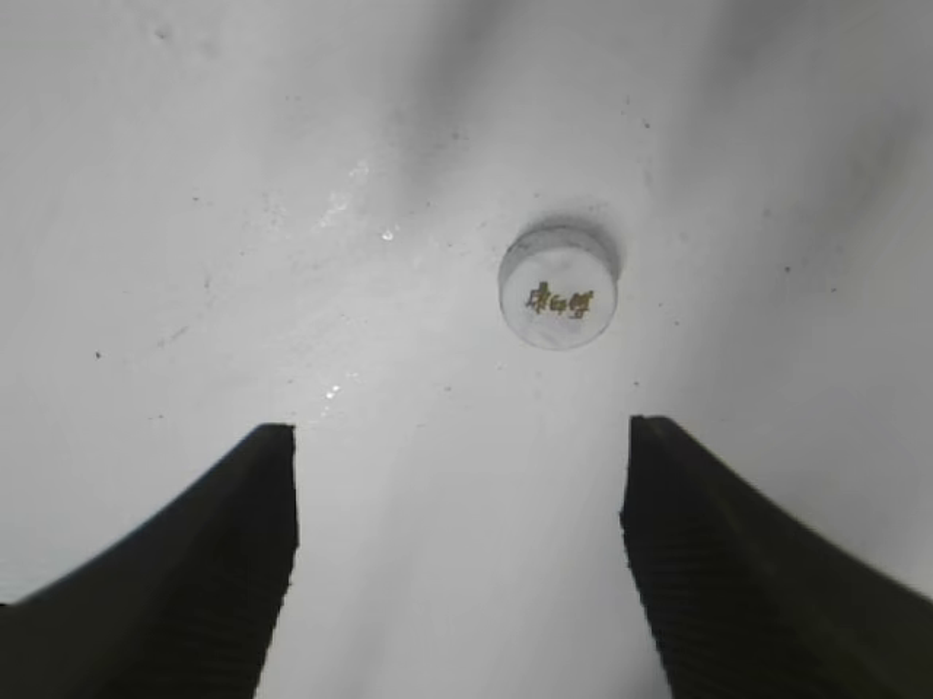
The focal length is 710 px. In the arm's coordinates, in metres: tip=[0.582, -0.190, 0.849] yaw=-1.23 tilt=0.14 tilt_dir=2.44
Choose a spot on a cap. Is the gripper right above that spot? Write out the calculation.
Cap: at (559, 286)
Where the gripper would land: (491, 288)
Gap right in the image ≈ 0.016 m
Gap up in the image ≈ 0.007 m
Image right, in the arm's axes = (cos(yaw), sin(yaw)) = (cos(-1.23), sin(-1.23)) = (0.334, -0.942)
Image up, in the arm's axes = (-sin(yaw), cos(yaw)) = (0.942, 0.334)
Move = gap right · image right + gap up · image up = 0.016 · (0.334, -0.942) + 0.007 · (0.942, 0.334) = (0.012, -0.013) m
New position = tip + move = (0.582, -0.190) + (0.012, -0.013) = (0.594, -0.203) m
Distance to move = √(0.012² + (-0.013)²) = 0.018 m
Lined up (within 0.02 m)? 0.018 < 0.02, so yes
